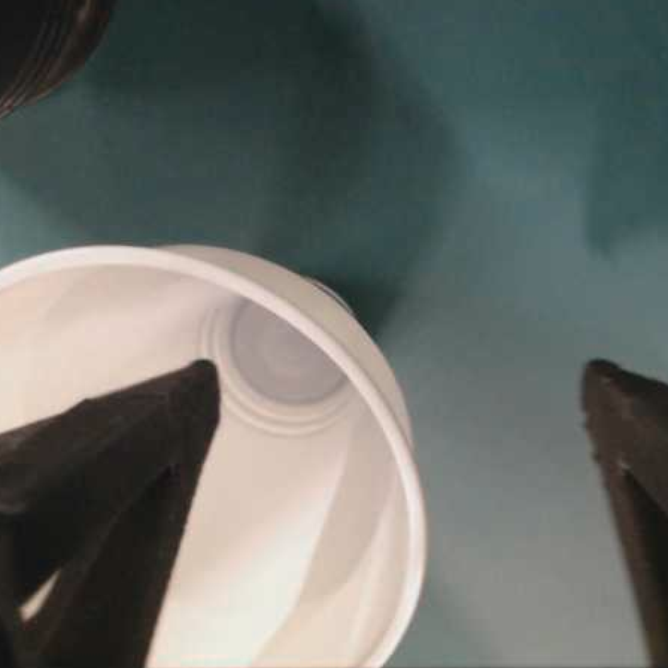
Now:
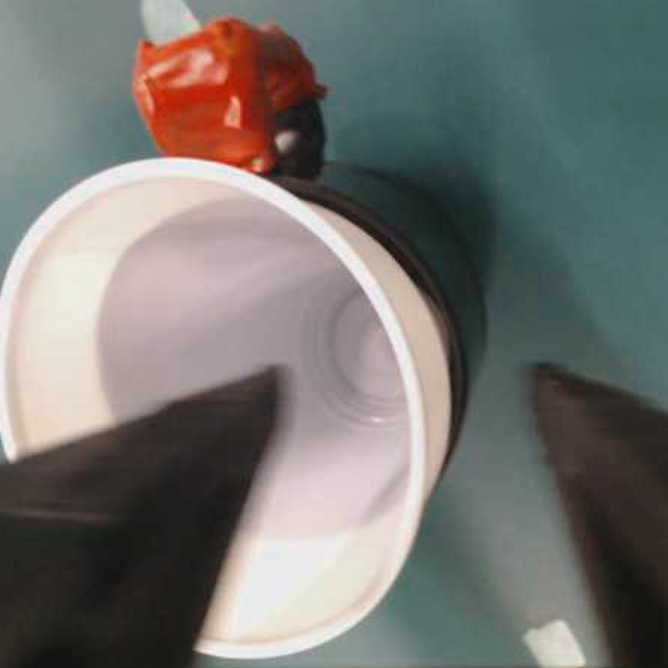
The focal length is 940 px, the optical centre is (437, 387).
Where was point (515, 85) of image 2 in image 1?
out of view
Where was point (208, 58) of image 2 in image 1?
out of view
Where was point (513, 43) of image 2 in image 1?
out of view
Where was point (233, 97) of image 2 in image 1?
out of view
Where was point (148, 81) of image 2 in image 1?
out of view
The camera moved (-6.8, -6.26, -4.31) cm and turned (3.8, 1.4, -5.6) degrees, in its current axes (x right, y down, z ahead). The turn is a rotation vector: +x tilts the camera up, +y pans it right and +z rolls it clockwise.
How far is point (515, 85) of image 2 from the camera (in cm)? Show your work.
Match in image 1: out of view, so can't triangulate
Estimated depth ~ 21.8 cm
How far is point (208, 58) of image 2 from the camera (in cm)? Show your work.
Match in image 1: out of view, so can't triangulate
Estimated depth ~ 15.8 cm
